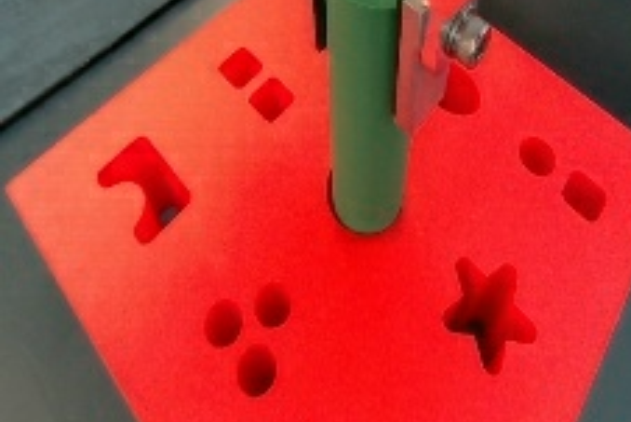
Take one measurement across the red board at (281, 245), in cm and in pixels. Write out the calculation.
Actual span ≈ 24.9 cm
Edge pixels: (48, 151), (595, 372)
Span in the image = √((595 − 48)² + (372 − 151)²) = 590 px
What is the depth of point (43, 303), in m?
0.222
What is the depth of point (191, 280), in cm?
17.8
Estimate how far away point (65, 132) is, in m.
0.267
